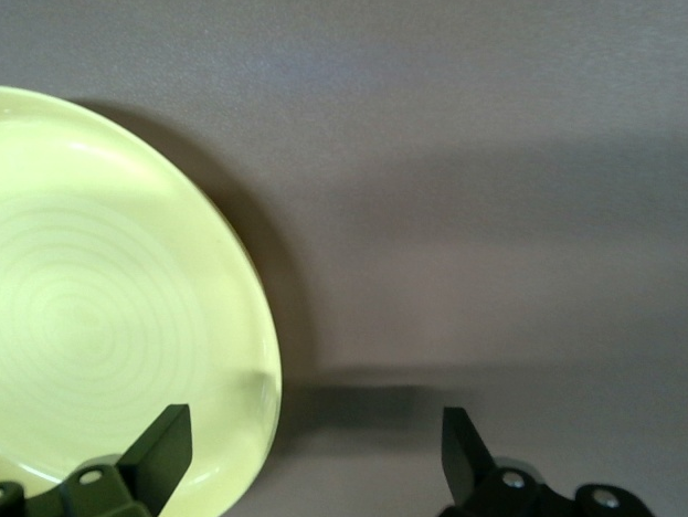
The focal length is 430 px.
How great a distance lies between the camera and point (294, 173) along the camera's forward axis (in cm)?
14.6

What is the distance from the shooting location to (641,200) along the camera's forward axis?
133 mm

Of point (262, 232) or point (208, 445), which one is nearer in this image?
point (262, 232)

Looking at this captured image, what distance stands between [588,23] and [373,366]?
13.0cm

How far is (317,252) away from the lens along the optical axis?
153mm

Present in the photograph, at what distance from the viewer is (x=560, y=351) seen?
0.150 meters

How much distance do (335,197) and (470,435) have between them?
8.7cm

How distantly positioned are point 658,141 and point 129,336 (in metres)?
0.198

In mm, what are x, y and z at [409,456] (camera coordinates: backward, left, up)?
(-170, -26, -80)

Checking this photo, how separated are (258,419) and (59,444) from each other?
0.328ft

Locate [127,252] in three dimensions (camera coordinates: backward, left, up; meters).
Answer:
(-0.161, 0.081, 0.002)

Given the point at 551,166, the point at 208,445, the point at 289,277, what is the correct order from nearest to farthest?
the point at 551,166
the point at 289,277
the point at 208,445

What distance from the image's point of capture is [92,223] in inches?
6.29

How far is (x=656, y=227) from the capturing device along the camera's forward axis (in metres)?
0.135

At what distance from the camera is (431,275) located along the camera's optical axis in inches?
5.87

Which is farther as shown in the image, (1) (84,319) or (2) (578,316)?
(1) (84,319)

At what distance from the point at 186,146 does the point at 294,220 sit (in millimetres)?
46

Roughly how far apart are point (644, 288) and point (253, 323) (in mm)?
136

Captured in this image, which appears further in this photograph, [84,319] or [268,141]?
[84,319]

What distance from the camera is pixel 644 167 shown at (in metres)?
0.131

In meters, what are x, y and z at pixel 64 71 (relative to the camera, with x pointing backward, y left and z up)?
(-0.148, 0.096, 0.065)

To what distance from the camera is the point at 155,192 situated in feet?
0.497

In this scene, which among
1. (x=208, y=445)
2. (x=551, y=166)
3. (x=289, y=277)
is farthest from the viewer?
(x=208, y=445)
